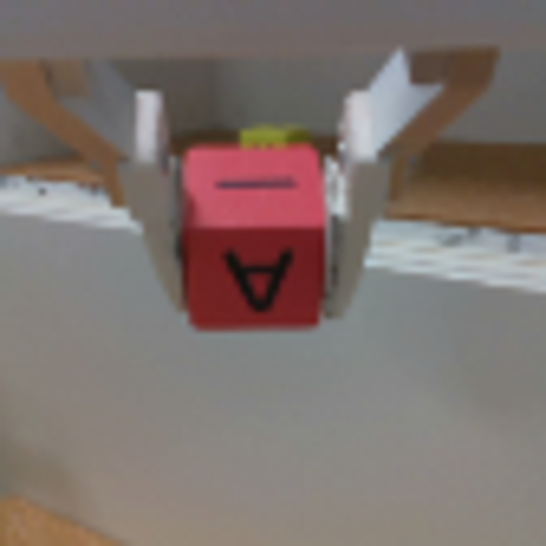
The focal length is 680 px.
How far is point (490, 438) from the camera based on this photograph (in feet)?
1.054

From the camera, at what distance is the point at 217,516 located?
1.414 feet

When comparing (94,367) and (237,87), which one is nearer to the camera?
(94,367)

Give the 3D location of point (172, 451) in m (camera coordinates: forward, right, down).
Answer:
(0.434, -0.068, 0.113)

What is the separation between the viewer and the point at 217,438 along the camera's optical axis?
40.8 cm

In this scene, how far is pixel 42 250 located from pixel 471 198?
265 millimetres

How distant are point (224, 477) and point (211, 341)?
0.300 ft

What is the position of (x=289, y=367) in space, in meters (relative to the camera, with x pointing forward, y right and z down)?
(0.362, 0.005, 0.050)

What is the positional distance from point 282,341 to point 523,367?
0.394 feet

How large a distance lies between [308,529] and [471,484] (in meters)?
0.106

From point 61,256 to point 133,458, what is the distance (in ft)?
0.465

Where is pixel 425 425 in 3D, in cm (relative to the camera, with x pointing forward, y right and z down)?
(33.4, 7.1, 7.4)

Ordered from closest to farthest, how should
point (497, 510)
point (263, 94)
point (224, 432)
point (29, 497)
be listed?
point (497, 510) → point (224, 432) → point (29, 497) → point (263, 94)

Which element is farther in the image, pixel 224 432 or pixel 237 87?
pixel 237 87

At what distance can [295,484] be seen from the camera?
38.6 cm

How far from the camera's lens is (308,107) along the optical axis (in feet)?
2.327

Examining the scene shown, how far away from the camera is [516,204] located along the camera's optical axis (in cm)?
38.3

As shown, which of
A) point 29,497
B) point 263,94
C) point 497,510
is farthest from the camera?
point 263,94

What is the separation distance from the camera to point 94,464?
48.2 cm

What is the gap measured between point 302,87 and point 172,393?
40.3cm

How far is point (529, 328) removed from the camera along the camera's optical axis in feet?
0.962

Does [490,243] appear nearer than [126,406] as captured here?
Yes

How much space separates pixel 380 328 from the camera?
327 mm
